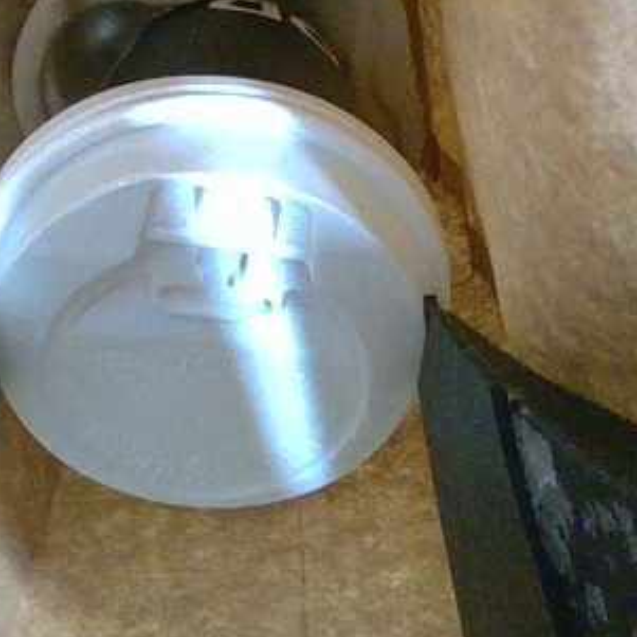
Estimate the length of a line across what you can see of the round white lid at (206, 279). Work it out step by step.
Real size ≈ 8.0 cm
Edge pixels: (133, 494), (272, 85)
Size in pixels = √((272 − 133)² + (494 − 85)²) = 432 px
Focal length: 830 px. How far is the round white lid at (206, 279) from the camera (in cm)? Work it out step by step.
Depth = focal length × real size ÷ size in pixels = 830 × 8.0 ÷ 432 = 15.4 cm
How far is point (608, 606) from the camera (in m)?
0.07
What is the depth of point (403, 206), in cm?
14.4
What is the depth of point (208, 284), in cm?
14.2
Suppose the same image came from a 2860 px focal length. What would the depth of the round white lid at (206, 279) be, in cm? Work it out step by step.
Depth = focal length × real size ÷ size in pixels = 2860 × 8.0 ÷ 432 = 53.0 cm
